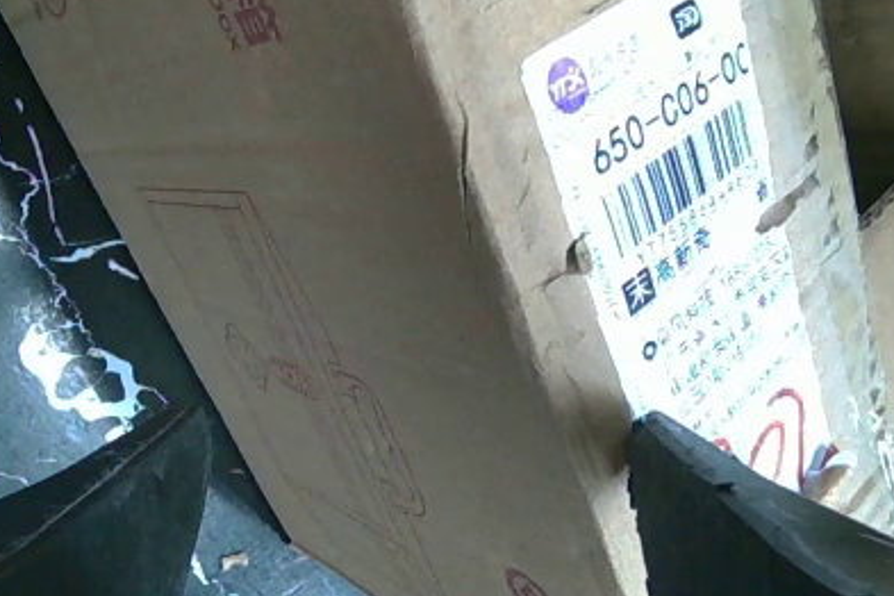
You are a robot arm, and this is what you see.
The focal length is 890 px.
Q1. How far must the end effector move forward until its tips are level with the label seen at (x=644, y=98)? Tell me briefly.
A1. That'd be 0.033 m.

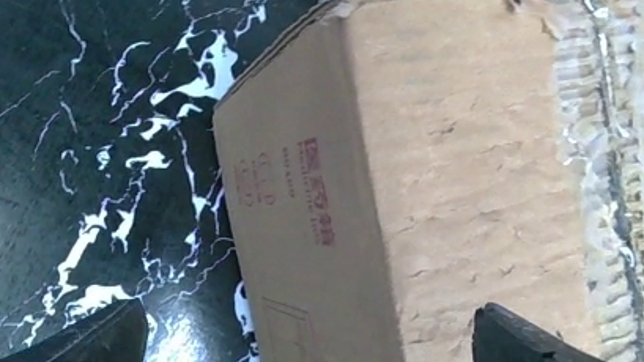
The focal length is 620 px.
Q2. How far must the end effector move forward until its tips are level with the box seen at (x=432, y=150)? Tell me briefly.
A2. That'd be 0.056 m.

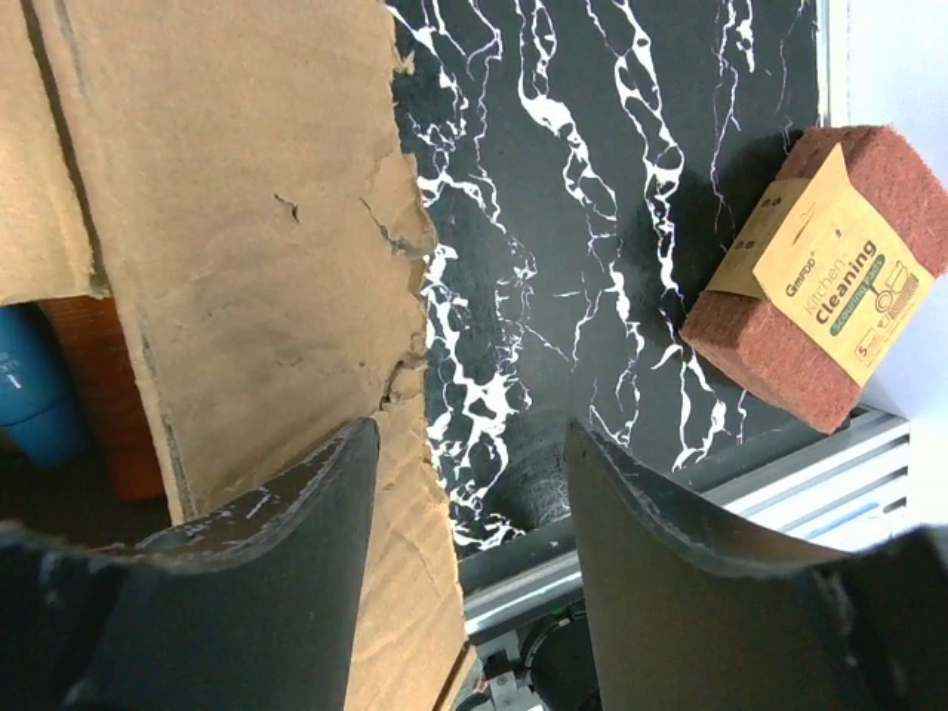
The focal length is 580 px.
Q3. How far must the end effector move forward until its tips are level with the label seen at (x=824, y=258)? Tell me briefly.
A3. That'd be 0.158 m.

